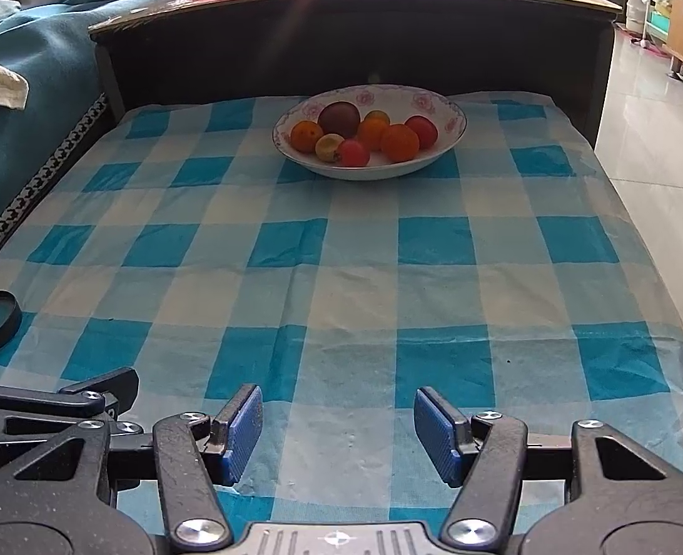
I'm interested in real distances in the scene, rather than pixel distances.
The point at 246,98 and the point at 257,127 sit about 0.07 m from each other.
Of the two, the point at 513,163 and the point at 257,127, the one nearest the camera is the point at 513,163.
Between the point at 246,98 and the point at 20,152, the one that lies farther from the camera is the point at 246,98.
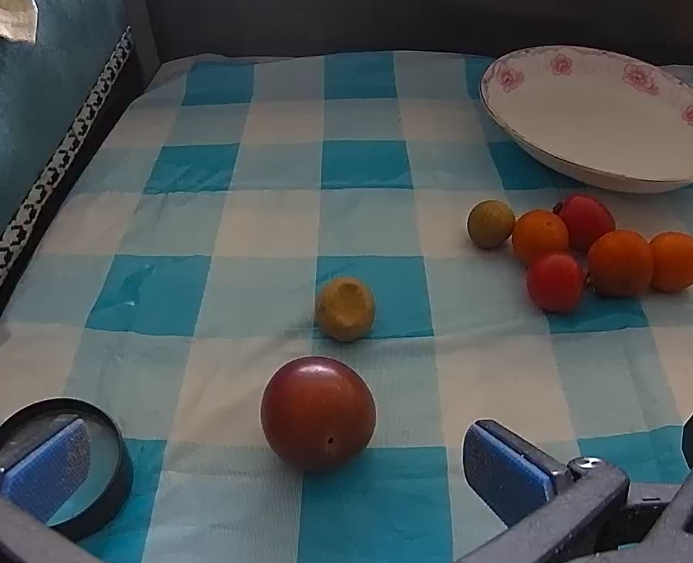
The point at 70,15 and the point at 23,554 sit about 0.38 m from each other.
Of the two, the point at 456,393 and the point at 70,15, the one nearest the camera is the point at 456,393.
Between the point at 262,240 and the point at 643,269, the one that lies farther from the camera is the point at 262,240.
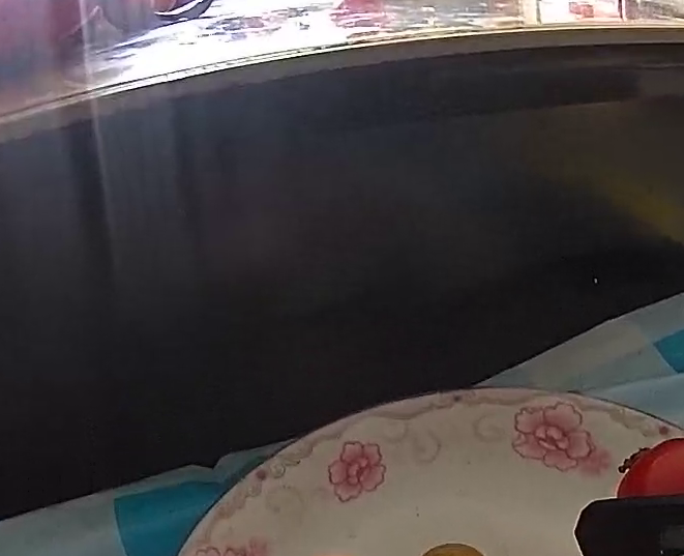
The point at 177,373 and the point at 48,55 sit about 0.13 m from each other.
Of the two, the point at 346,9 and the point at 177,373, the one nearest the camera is the point at 177,373.
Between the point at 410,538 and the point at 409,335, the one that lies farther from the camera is the point at 409,335.
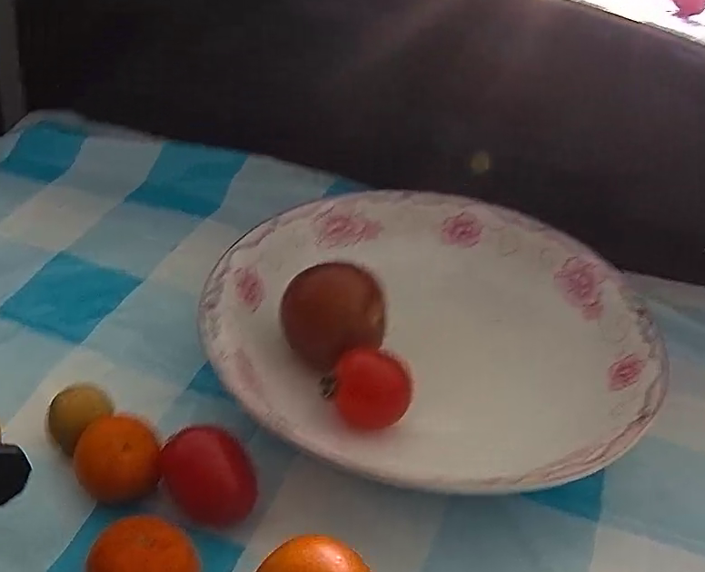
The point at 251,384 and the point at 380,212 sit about 0.13 m from each other.
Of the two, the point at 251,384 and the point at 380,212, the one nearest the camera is the point at 251,384.
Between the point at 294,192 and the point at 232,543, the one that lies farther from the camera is the point at 294,192.
